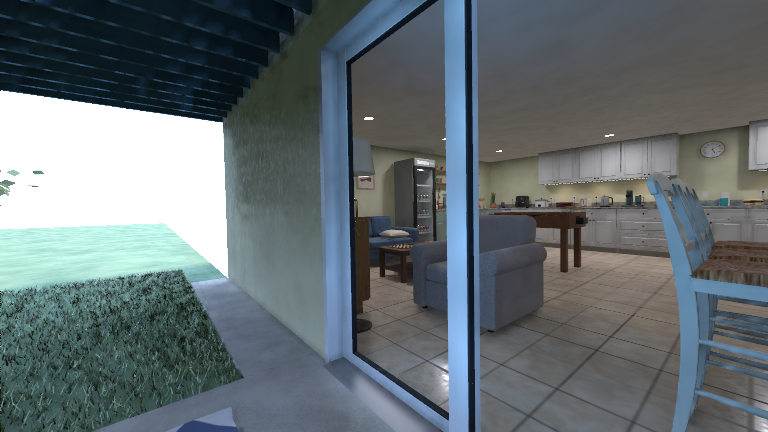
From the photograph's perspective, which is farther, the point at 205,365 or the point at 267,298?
the point at 267,298

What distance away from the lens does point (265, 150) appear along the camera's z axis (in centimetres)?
277.7

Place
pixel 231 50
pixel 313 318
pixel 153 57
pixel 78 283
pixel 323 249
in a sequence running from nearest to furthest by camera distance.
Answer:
pixel 323 249 < pixel 313 318 < pixel 231 50 < pixel 153 57 < pixel 78 283

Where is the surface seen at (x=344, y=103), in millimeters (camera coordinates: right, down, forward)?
(-246, -701, 1823)

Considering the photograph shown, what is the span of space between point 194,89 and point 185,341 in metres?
2.646

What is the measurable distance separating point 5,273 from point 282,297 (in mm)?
6141

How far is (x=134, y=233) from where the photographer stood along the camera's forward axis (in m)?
13.655

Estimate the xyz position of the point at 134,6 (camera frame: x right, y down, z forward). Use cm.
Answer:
(-154.5, -129.7, 181.2)

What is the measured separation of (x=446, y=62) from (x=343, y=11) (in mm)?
865

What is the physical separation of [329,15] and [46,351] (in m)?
3.109

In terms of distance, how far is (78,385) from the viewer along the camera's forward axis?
1729mm

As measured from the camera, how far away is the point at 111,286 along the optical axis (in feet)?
13.170

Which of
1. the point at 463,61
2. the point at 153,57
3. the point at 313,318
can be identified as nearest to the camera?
the point at 463,61

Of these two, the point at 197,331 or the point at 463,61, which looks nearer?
the point at 463,61

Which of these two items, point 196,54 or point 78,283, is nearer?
point 196,54

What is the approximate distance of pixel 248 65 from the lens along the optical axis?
2.775m

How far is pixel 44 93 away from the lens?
10.405 feet

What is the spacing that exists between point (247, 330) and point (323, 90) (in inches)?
78.03

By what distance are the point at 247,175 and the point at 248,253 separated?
89.8 cm

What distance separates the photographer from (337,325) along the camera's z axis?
1916mm

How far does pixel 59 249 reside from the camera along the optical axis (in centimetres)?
818.5

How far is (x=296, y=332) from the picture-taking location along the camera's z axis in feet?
7.602

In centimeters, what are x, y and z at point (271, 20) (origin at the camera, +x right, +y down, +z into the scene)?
(-78.0, -135.5, 202.8)
